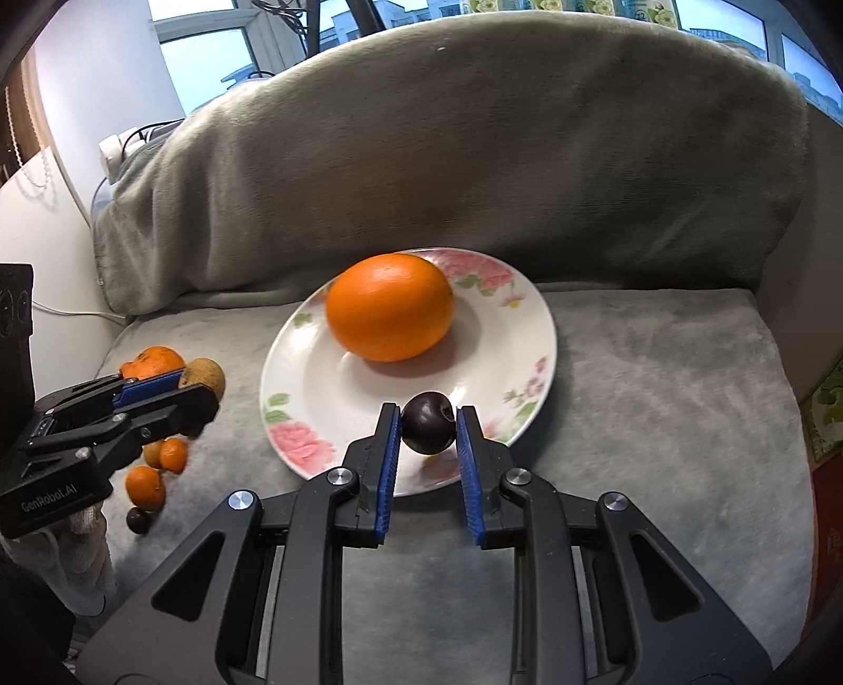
Query: I'm wondering whether the large orange seen at (390, 314) is less wide than 6 centimetres. Write 1 for yes and 0 for no.
Result: 0
Query: Which has more distance from the camera: the large orange seen at (390, 314) or the white floral plate seen at (295, 380)?
Result: The white floral plate.
Query: the blanket-covered backrest seen at (474, 158) or the tangerine seen at (153, 361) nearer to camera
Result: The blanket-covered backrest.
